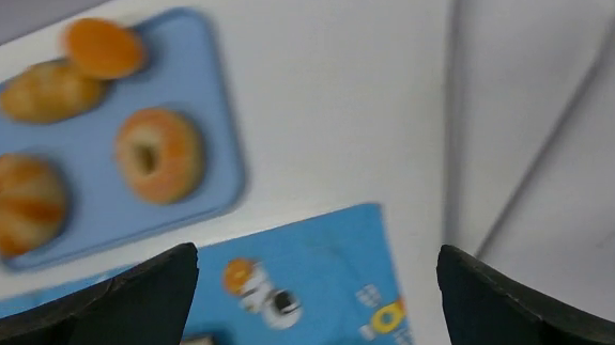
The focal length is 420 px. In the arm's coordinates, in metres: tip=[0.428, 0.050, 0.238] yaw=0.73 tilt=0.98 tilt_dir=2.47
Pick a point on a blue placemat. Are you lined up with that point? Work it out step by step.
Blue placemat: pixel (298, 304)
Going straight down, the gripper lands at: (390, 244)
Gap right in the picture ≈ -0.082 m
Gap up in the picture ≈ -0.054 m
Picture right, in the arm's axes = (cos(yaw), sin(yaw)) = (cos(0.73), sin(0.73)) = (0.745, 0.667)
Picture up, in the arm's axes = (-sin(yaw), cos(yaw)) = (-0.667, 0.745)
Move = gap right × picture right + gap up × picture up = -0.082 × (0.745, 0.667) + (-0.054) × (-0.667, 0.745) = (-0.025, -0.095) m
New position = tip + move = (0.428, 0.050) + (-0.025, -0.095) = (0.403, -0.045) m
Length of the move = √((-0.025)² + (-0.095)²) = 0.098 m
Lined up (within 0.02 m)? 0.098 ≥ 0.02, so no
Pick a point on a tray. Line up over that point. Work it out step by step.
Tray: pixel (180, 80)
Going straight down, the gripper lands at: (390, 244)
Gap right in the picture ≈ -0.204 m
Gap up in the picture ≈ 0.161 m
Picture right, in the arm's axes = (cos(yaw), sin(yaw)) = (cos(0.73), sin(0.73)) = (0.745, 0.667)
Picture up, in the arm's axes = (-sin(yaw), cos(yaw)) = (-0.667, 0.745)
Move = gap right × picture right + gap up × picture up = -0.204 × (0.745, 0.667) + 0.161 × (-0.667, 0.745) = (-0.259, -0.016) m
New position = tip + move = (0.428, 0.050) + (-0.259, -0.016) = (0.169, 0.034) m
Length of the move = √((-0.259)² + (-0.016)²) = 0.259 m
Lined up before moving (within 0.02 m)? 0.259 ≥ 0.02, so no
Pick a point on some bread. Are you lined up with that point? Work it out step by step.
Bread: pixel (51, 92)
Going straight down, the gripper lands at: (390, 244)
Gap right in the picture ≈ -0.331 m
Gap up in the picture ≈ 0.152 m
Picture right, in the arm's axes = (cos(yaw), sin(yaw)) = (cos(0.73), sin(0.73)) = (0.745, 0.667)
Picture up, in the arm's axes = (-sin(yaw), cos(yaw)) = (-0.667, 0.745)
Move = gap right × picture right + gap up × picture up = -0.331 × (0.745, 0.667) + 0.152 × (-0.667, 0.745) = (-0.348, -0.108) m
New position = tip + move = (0.428, 0.050) + (-0.348, -0.108) = (0.080, -0.058) m
Length of the move = √((-0.348)² + (-0.108)²) = 0.364 m
Lined up (within 0.02 m)? 0.364 ≥ 0.02, so no
